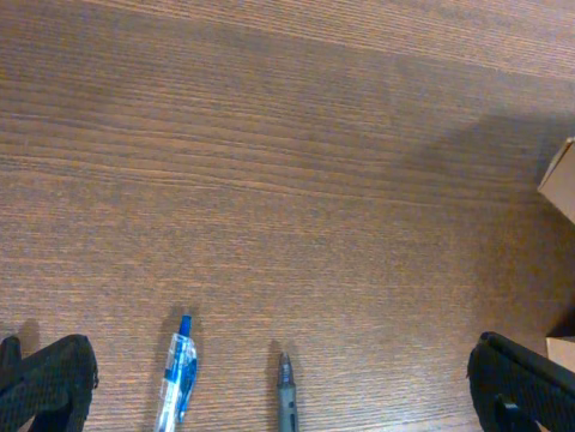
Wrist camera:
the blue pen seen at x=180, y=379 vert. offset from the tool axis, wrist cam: down by 9.3 cm
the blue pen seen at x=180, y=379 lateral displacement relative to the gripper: left by 5.6 cm
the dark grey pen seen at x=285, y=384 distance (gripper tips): 13.5 cm
